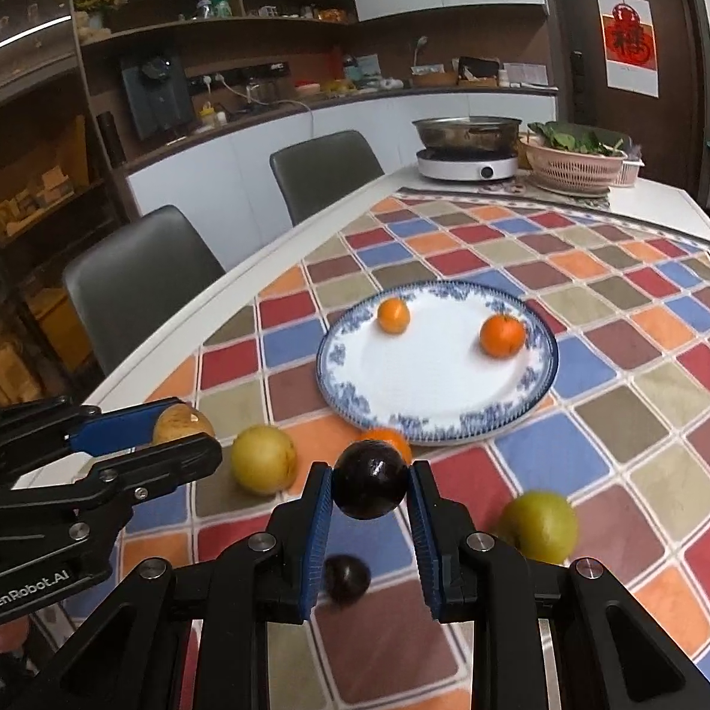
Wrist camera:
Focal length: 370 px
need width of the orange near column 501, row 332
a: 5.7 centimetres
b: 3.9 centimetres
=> b
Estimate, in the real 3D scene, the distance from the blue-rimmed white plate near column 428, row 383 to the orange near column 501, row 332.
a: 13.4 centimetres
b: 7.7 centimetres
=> b
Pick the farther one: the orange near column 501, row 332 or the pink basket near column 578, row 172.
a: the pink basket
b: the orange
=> a
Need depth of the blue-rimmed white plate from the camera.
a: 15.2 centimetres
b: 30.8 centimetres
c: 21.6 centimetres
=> b
